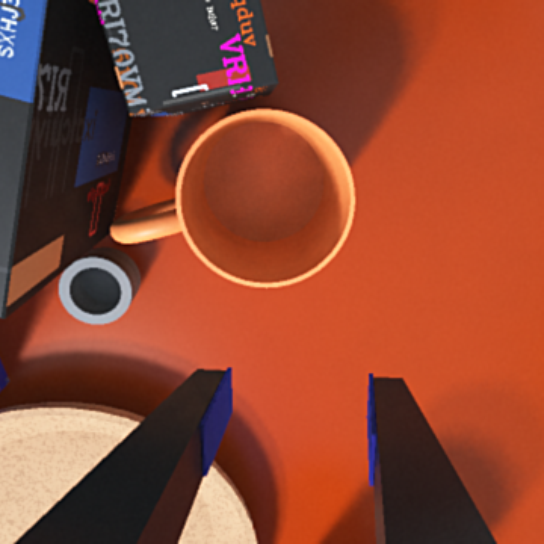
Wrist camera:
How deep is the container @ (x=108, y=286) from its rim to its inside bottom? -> Approx. 2 cm
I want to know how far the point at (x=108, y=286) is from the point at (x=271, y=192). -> Approx. 10 cm
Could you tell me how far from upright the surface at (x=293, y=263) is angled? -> Approx. 1°
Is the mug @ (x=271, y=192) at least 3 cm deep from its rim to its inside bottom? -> Yes
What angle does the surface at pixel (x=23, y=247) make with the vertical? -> Approx. 0°
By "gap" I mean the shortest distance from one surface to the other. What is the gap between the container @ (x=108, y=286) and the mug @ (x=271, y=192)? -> Approx. 2 cm
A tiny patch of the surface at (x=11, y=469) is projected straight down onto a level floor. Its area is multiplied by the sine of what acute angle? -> Approx. 90°
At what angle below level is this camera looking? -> Approx. 74°
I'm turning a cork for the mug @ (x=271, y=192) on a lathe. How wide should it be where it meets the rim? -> Approx. 7 cm
